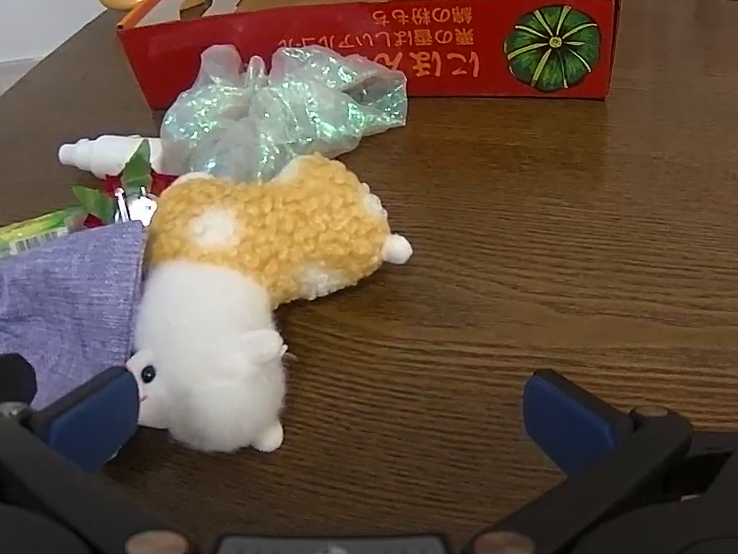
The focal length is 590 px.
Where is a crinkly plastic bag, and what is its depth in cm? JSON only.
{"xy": [242, 120], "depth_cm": 30.0}
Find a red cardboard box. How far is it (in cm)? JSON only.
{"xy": [472, 1], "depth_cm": 31.5}
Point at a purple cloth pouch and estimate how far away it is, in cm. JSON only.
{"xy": [61, 306], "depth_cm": 23.5}
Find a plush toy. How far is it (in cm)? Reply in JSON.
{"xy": [229, 249], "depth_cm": 22.3}
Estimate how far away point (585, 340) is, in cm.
22.2
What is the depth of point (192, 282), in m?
0.212
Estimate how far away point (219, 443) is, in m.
0.190
